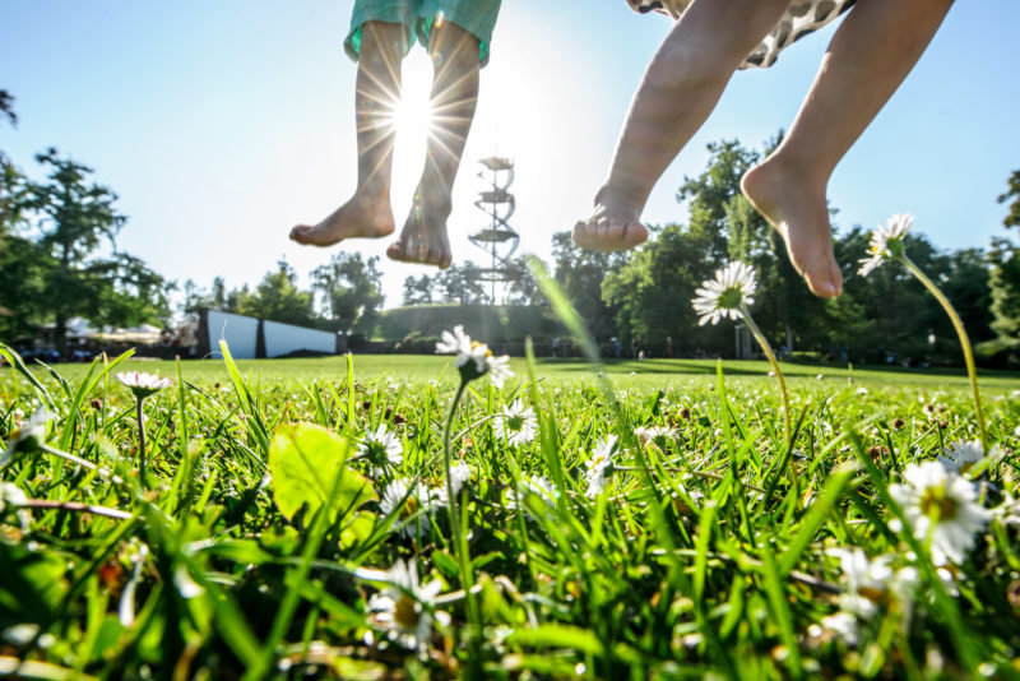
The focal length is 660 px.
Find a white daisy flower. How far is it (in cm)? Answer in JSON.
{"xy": [940, 509], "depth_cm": 14.5}
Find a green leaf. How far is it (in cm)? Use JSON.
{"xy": [314, 471], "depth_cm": 18.8}
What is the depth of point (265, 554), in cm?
15.9
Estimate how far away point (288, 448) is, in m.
0.19
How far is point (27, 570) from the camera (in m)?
0.13
